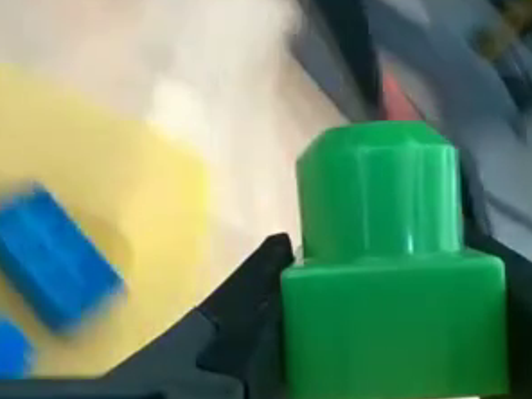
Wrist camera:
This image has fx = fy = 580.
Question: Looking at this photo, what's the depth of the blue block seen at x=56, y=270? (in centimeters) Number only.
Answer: 24.8

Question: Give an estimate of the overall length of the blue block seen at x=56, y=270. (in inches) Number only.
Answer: 2.4

